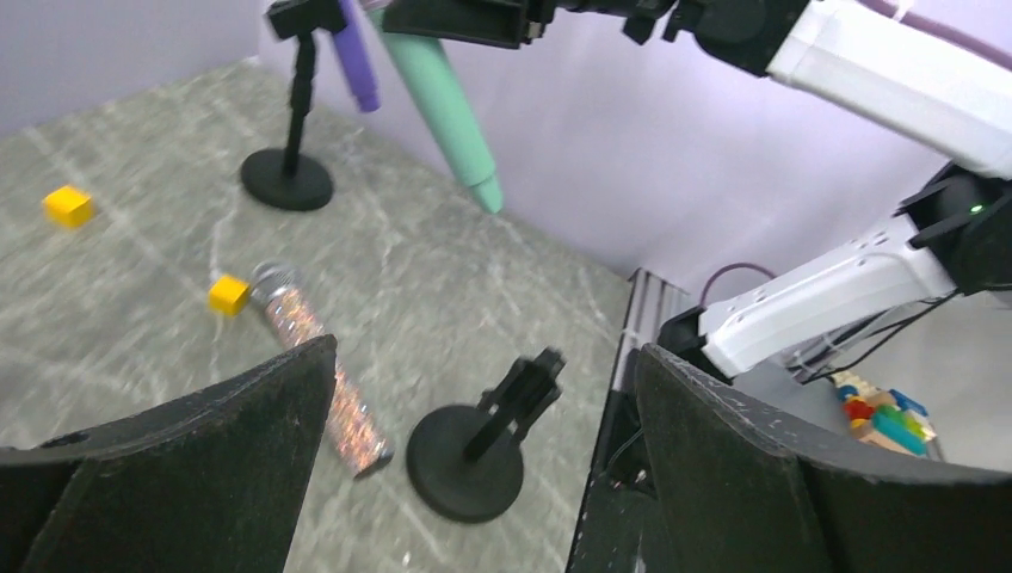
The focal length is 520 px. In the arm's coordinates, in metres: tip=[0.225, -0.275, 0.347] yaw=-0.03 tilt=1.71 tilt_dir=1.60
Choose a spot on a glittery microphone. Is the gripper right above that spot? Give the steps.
Glittery microphone: at (359, 442)
Where the gripper would land: below the picture
Offset right in the picture ≈ -0.009 m
Offset up in the picture ≈ 0.132 m
Picture right, in the arm's axes = (cos(yaw), sin(yaw)) = (cos(-0.03), sin(-0.03)) = (1.000, -0.030)
Picture up, in the arm's axes = (-sin(yaw), cos(yaw)) = (0.030, 1.000)
Move = offset right * picture right + offset up * picture up = -0.009 * (1.000, -0.030) + 0.132 * (0.030, 1.000) = (-0.005, 0.132) m
Target = tip + move = (0.225, -0.275) + (-0.005, 0.132) = (0.220, -0.143) m
Length of the move = sqrt((-0.005)^2 + 0.132^2) = 0.132 m
Lined up (within 0.02 m)? 0.132 >= 0.02, so no
